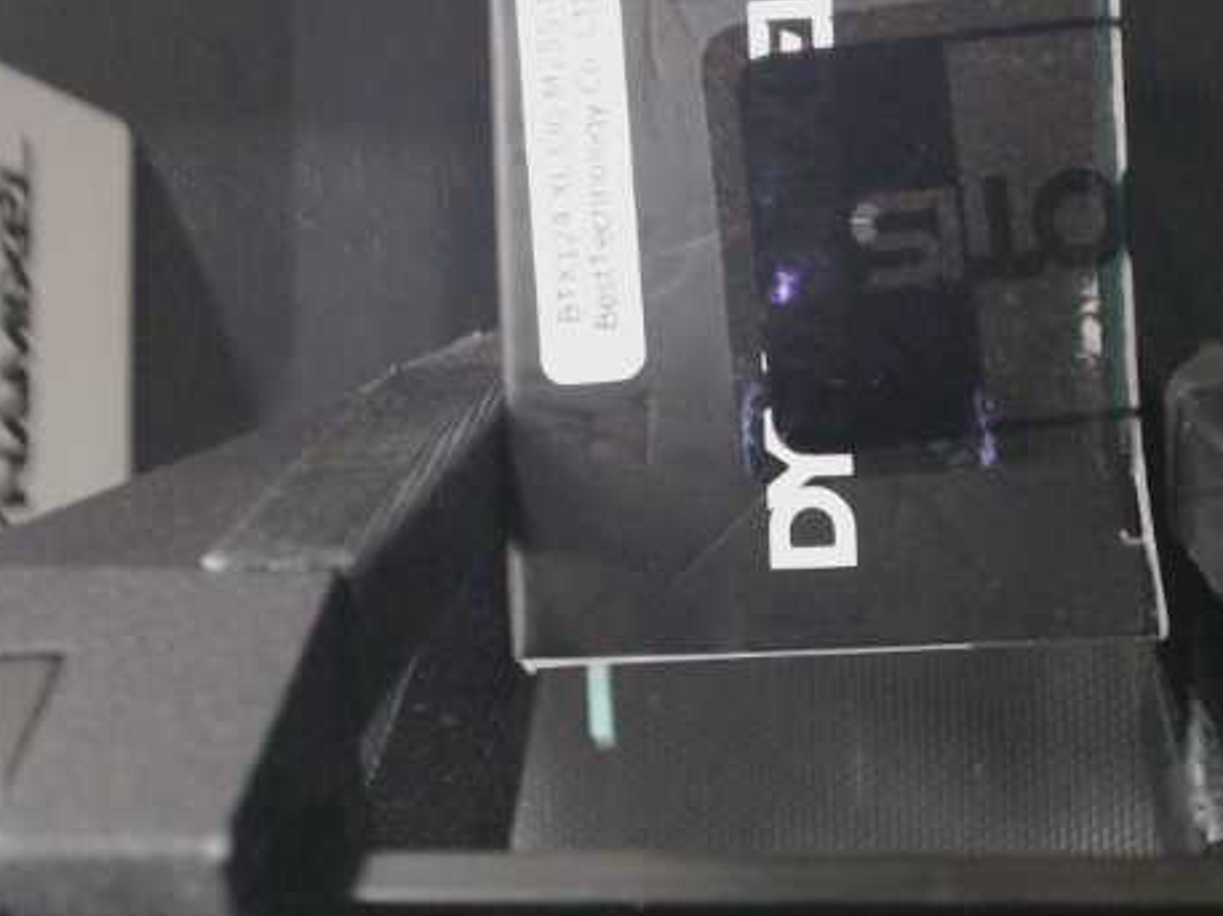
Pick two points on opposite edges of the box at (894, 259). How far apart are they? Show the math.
Actual size ≈ 4.4 cm
Edge pixels: (501, 278), (1125, 248)
Size in the image = √((1125 − 501)² + (278 − 248)²) = 625 px
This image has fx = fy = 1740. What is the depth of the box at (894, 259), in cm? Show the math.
Depth = focal length × actual size ÷ size in the image = 1740 × 4.4 ÷ 625 = 12.2 cm
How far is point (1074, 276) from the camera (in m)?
0.120
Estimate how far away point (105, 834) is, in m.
0.079
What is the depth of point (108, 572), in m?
0.088
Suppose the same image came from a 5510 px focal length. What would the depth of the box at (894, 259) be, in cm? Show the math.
Depth = focal length × actual size ÷ size in the image = 5510 × 4.4 ÷ 625 = 38.8 cm
